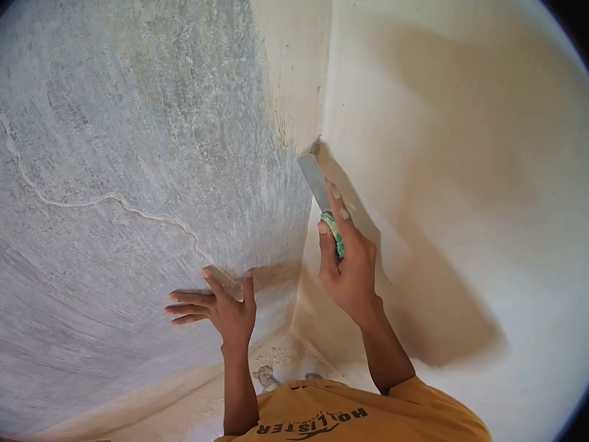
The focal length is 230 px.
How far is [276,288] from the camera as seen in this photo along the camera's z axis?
591mm

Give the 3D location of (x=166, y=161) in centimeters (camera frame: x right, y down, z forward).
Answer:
(-10.2, -5.0, 15.8)

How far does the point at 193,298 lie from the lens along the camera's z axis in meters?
0.302

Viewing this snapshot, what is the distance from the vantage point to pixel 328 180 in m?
0.254

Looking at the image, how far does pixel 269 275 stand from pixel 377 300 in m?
0.253

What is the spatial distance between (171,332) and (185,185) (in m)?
0.318

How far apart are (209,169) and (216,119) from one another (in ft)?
0.161

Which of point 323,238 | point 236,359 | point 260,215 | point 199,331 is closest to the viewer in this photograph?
point 323,238

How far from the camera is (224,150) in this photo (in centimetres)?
19.5

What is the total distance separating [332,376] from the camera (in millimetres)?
1266

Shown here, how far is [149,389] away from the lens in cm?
49.5

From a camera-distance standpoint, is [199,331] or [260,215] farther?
[199,331]

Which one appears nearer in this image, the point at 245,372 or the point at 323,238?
the point at 323,238

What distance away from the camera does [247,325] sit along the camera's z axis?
36.2 centimetres

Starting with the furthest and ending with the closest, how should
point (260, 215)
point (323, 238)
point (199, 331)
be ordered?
1. point (199, 331)
2. point (260, 215)
3. point (323, 238)

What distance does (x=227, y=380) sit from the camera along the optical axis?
0.341m

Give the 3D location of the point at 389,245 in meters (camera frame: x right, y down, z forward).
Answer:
(0.135, 0.034, 0.298)

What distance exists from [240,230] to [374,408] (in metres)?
0.332

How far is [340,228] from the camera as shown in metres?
0.253

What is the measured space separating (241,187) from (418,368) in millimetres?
497

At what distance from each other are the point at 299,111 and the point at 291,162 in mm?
70

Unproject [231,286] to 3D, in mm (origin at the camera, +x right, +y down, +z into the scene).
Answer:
(-114, 120, 390)
